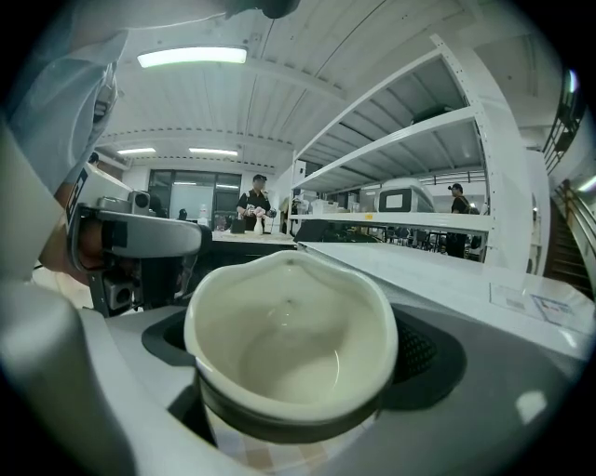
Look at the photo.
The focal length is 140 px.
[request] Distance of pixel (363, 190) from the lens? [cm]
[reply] Looking through the camera, pixel (363, 190) is about 108.0 centimetres away.
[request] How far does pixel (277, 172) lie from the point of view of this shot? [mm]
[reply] From the viewpoint of this photo, pixel (277, 172) is 4914 millimetres away.
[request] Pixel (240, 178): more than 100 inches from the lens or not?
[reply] Yes.
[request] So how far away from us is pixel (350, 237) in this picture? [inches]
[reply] Pixel (350, 237) is at a depth of 45.6 inches.
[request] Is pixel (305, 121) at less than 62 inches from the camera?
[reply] No.
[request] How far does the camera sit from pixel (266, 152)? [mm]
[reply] The range from the camera to pixel (266, 152) is 3717 millimetres.
